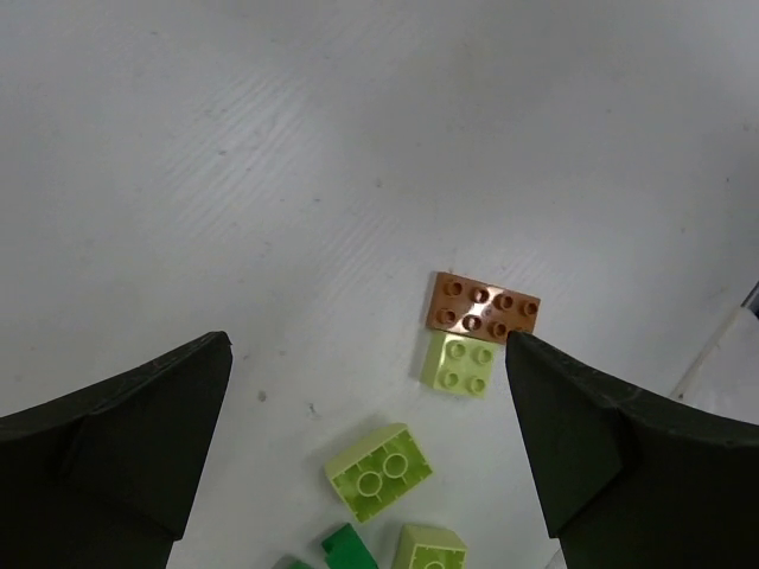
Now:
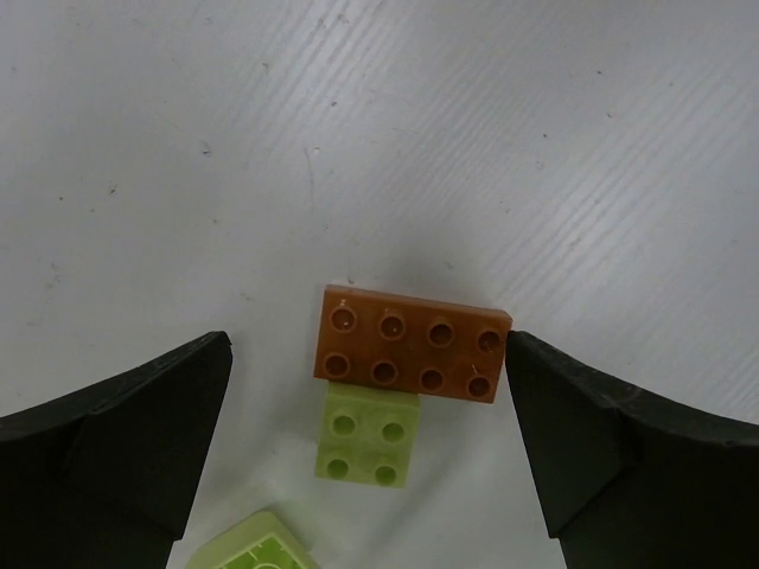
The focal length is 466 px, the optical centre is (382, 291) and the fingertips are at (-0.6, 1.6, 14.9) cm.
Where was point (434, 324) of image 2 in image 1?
[504, 296]
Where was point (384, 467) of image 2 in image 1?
[478, 379]
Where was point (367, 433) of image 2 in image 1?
[469, 356]
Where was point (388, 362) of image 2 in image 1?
[478, 316]
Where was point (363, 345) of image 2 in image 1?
[465, 305]
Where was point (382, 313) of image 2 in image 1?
[477, 287]
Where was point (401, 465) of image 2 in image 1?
[487, 379]
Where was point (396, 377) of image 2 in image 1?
[482, 327]
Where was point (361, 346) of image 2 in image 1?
[463, 306]
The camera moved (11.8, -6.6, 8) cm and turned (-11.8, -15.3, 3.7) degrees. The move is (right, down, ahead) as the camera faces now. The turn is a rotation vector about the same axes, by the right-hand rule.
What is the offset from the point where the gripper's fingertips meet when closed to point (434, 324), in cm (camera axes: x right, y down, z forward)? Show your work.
In image 1: (504, 296)
Lens distortion: small
With the camera's turn undone = (504, 296) rotated by (11.8, 15.3, -3.7) degrees = (653, 180)
Parallax in x = 653 - 434 = 219 px
Pixels from centre = 653 - 382 = 271 px
Depth = (focal length * move right - pixels from centre * move ahead) / parallax = (466 * 11.8 - 271 * 8) / 219 = (5498.8 - 2168) / 219 = 3330.8 / 219 = 15.2 cm
Right of the camera = (x - centre x) * depth / focal length = (434 - 382) * 15.2 / 466 = 1.7 cm
Down from the camera = (y - centre y) * depth / focal length = (324 - 291) * 15.2 / 466 = 1.1 cm
Offset = (right, down, depth) - fingertips = (1.7, 1.1, 15.2) - (-0.6, 1.6, 14.9) = (2.3, -0.5, 0.3) cm
Between the fingers? maybe
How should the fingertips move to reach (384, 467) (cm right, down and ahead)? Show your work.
In image 1: (478, 379)
Lens distortion: small
With the camera's turn undone = (478, 379) rotated by (11.8, 15.3, -3.7) degrees = (619, 274)
Parallax in x = 619 - 384 = 235 px
Pixels from centre = 619 - 382 = 237 px
Depth = (focal length * move right - pixels from centre * move ahead) / parallax = (466 * 11.8 - 237 * 8) / 235 = (5498.8 - 1896) / 235 = 3602.8 / 235 = 15.3 cm
Right of the camera = (x - centre x) * depth / focal length = (384 - 382) * 15.3 / 466 = 0.1 cm
Down from the camera = (y - centre y) * depth / focal length = (467 - 291) * 15.3 / 466 = 5.8 cm
Offset = (right, down, depth) - fingertips = (0.1, 5.8, 15.3) - (-0.6, 1.6, 14.9) = (0.7, 4.2, 0.4) cm
Between the fingers? no
